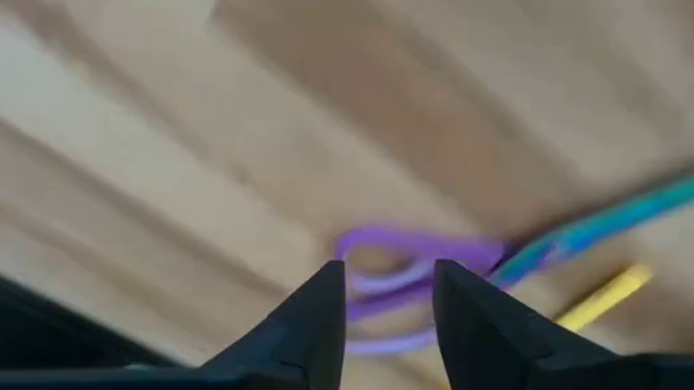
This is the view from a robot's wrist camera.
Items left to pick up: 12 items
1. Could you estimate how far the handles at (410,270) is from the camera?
Looks like 19.9cm.
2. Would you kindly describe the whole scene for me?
A dark gripper with two fingers reaches in from the bottom edge over a wooden surface with diagonal bands of lighter and darker grain. Near the fingers is a purple, looped object that looks like scissor handles, with a shiny blue-teal length extending to the right. A yellow, stick-like object lies at the lower right.
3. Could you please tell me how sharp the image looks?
Quite blurry overall
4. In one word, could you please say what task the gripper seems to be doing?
Grasping
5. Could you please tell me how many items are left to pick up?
12 items
